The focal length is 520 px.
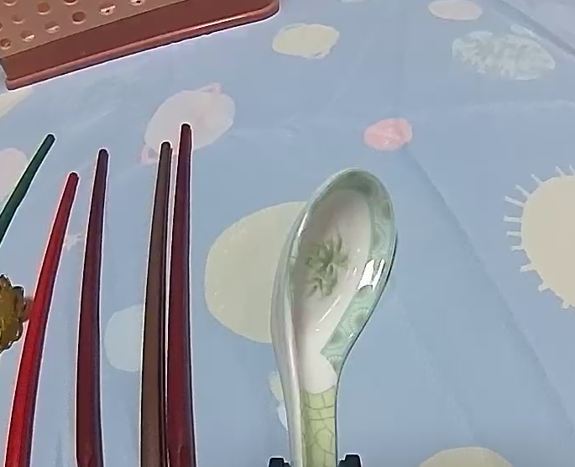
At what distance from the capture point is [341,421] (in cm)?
12.8

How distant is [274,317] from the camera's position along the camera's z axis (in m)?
0.148

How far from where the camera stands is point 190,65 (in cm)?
26.4

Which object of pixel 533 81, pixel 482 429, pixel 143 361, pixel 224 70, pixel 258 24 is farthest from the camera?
pixel 258 24

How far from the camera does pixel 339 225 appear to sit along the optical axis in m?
0.161

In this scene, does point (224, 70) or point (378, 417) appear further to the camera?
point (224, 70)

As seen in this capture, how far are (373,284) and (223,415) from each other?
5.7cm

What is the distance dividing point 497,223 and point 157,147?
0.141m

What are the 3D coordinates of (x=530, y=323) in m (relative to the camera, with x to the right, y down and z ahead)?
(0.070, 0.024, 0.137)

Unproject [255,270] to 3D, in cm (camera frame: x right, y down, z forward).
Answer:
(-1.0, 1.2, 16.6)

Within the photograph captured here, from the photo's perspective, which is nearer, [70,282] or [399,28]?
[70,282]

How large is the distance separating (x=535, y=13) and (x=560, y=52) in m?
0.048

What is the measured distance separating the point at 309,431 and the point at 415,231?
7.4cm

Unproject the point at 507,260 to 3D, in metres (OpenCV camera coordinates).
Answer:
(0.068, 0.006, 0.153)

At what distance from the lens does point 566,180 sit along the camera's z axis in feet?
0.566

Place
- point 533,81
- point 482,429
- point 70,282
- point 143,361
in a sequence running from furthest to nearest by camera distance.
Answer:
point 533,81, point 70,282, point 143,361, point 482,429

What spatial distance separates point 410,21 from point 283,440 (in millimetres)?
228

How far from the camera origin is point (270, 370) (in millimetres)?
141

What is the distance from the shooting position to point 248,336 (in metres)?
0.150

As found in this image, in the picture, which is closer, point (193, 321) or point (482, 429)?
point (482, 429)

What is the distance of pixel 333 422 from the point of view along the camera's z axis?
12.7cm

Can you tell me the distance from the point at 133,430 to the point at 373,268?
8.5 cm

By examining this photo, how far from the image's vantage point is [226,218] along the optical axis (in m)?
0.183
